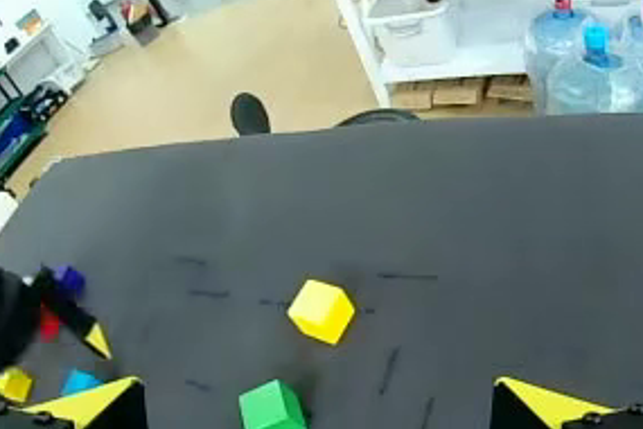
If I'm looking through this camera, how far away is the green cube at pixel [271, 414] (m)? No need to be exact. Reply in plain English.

0.27 m or so.

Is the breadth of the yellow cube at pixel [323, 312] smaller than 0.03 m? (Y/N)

N

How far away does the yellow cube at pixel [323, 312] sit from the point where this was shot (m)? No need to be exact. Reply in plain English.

It's about 0.31 m away.

